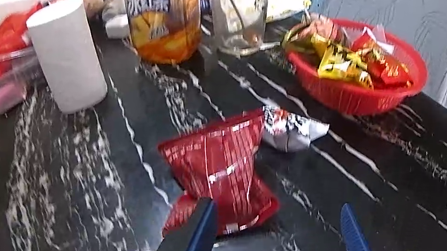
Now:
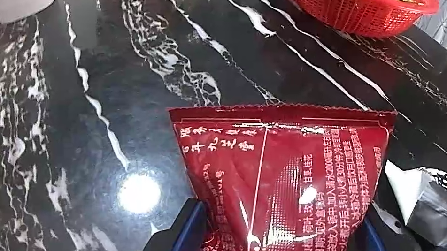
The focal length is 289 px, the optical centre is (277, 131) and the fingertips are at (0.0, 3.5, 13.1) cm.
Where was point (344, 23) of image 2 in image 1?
[346, 108]
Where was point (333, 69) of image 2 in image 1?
[336, 152]
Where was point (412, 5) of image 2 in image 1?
[400, 89]
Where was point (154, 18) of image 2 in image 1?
[195, 115]
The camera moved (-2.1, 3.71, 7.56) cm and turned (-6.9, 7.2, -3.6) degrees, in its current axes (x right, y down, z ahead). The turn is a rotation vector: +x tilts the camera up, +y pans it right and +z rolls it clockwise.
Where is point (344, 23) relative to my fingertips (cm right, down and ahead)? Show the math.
Match in image 1: (346, 108)
Lens distortion: too large to triangulate
Depth by eye ≈ 24.0 cm
Right of the camera ≈ 6.0 cm
Down from the camera ≈ -9.6 cm
Offset = (right, down, depth) - fingertips = (6.0, -9.6, 24.0) - (0.0, 3.5, 13.1) = (6.0, -13.1, 10.9) cm
Between the fingers? no
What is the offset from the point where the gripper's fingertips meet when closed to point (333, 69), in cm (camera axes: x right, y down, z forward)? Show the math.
Match in image 1: (336, 152)
Lens distortion: small
Corrected for the turn = (336, 152) rotated by (6.9, -7.2, 3.6) degrees = (299, 120)
Parallax in y = 120 - 69 = 51 px
Pixels from centre = 120 - 131 = -11 px
Depth = (focal length * move down - pixels from centre * move ahead) / parallax = (289 * 3.71 - (-11) * 7.56) / 51 = (1072.19 - (-83.16)) / 51 = 1155.35 / 51 = 22.7 cm
Right of the camera ≈ 4.5 cm
Down from the camera ≈ -5.0 cm
Offset = (right, down, depth) - fingertips = (4.5, -5.0, 22.7) - (0.0, 3.5, 13.1) = (4.5, -8.5, 9.6) cm
Between the fingers? no
